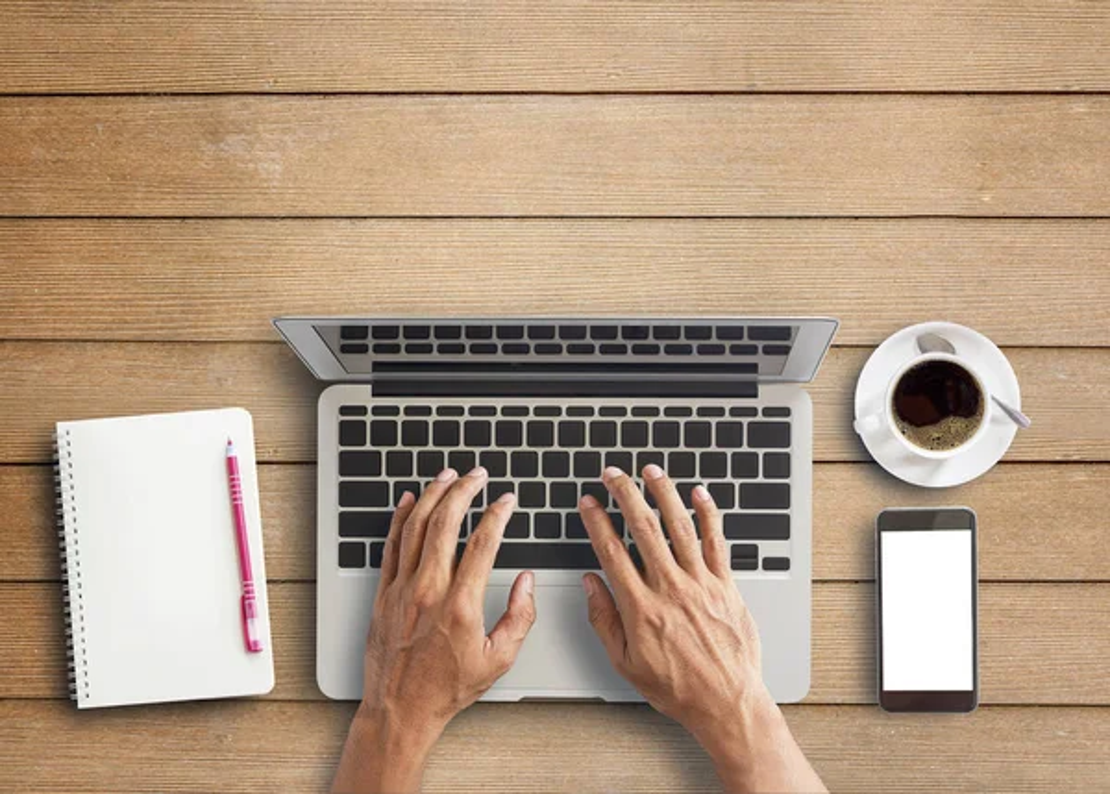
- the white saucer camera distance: 0.92m
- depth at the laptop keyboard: 0.91m
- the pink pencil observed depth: 0.93m
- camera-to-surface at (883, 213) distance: 0.94m
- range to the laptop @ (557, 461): 0.91m
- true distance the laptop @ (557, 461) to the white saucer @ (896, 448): 0.21m
